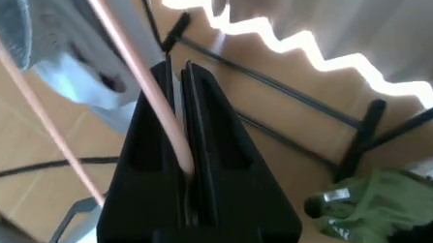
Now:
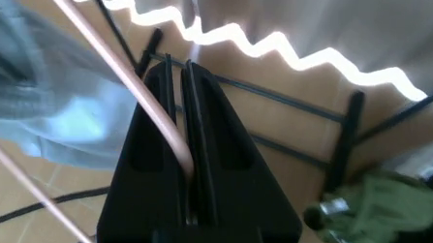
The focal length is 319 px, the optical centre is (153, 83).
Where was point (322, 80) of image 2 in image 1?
[344, 84]
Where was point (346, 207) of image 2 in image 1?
[348, 195]
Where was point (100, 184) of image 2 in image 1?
[108, 153]
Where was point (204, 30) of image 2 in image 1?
[232, 20]
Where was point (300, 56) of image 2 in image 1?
[326, 58]
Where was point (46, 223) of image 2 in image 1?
[52, 182]
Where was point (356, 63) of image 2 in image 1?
[382, 71]
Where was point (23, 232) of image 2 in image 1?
[30, 188]
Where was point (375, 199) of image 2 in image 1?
[379, 190]
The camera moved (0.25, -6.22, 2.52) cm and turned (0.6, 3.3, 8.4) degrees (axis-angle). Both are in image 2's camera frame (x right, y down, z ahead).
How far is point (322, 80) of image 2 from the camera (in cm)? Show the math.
In image 1: (344, 84)
Lens distortion: small
Without the rotation = (344, 84) rotated by (-0.6, -3.3, -8.4) degrees = (318, 62)
Shift in y = 62 − 80 = -18 px
Pixels from centre = 62 − 83 = -21 px
Depth = (focal length × move down − pixels from centre × move ahead) / shift = (319 × (-6.22) − (-21) × 2.52) / (-18) = (-1984.18 − (-52.92)) / (-18) = -1931.26 / (-18) = 107.3 cm
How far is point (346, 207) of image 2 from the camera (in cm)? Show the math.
In image 1: (348, 195)
Lens distortion: small
Without the rotation = (348, 195) rotated by (-0.6, -3.3, -8.4) degrees = (338, 167)
Shift in y = 167 − 207 = -40 px
Pixels from centre = 167 − 83 = 84 px
Depth = (focal length × move down − pixels from centre × move ahead) / shift = (319 × (-6.22) − 84 × 2.52) / (-40) = (-1984.18 − 211.68) / (-40) = -2195.86 / (-40) = 54.9 cm
